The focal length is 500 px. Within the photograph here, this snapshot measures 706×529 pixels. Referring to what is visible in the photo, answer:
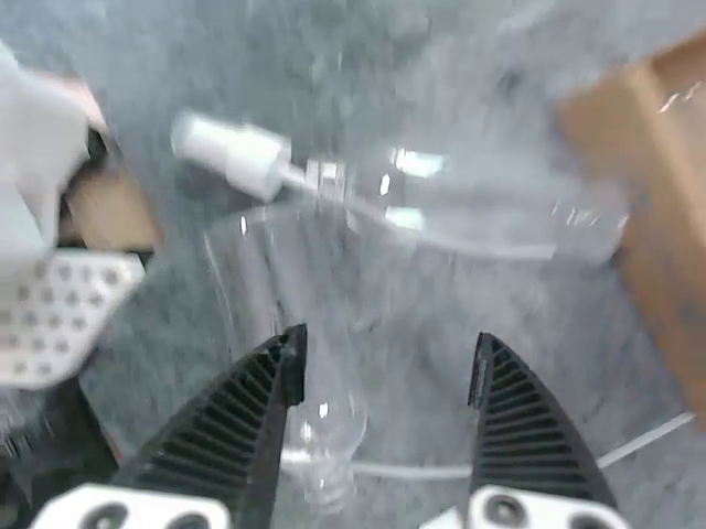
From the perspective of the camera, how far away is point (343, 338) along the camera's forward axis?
0.688 ft

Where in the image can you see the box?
(662, 164)

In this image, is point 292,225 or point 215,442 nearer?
point 215,442

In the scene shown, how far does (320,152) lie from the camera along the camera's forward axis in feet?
0.69

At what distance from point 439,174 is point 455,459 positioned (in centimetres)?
12.2

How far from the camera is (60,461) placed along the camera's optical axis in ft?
0.65

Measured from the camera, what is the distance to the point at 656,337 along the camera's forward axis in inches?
8.44

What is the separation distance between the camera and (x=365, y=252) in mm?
211

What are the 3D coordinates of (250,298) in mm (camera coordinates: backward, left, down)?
(-207, 47, 14)

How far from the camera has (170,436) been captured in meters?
0.09

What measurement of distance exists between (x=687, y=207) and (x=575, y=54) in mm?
90

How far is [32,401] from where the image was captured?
198mm

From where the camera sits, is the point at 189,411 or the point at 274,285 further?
the point at 274,285

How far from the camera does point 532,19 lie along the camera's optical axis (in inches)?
8.72

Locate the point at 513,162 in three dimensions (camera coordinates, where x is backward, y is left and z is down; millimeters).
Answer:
(-214, -65, -44)

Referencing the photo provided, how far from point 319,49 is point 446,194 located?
83 millimetres

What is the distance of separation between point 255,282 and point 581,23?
0.18 m
